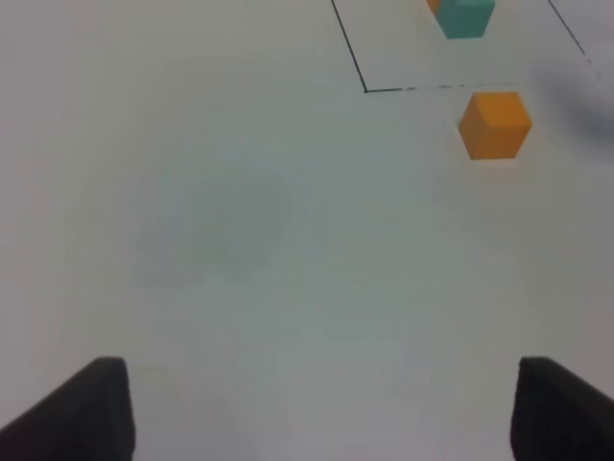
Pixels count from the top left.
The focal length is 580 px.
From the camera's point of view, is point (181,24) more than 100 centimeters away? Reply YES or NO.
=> NO
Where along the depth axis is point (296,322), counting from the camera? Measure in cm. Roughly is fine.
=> 39
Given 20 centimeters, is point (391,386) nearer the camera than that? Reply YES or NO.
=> NO
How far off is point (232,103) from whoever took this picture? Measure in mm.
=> 506
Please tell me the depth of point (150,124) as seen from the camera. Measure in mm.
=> 481
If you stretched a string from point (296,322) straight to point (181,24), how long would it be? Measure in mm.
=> 336
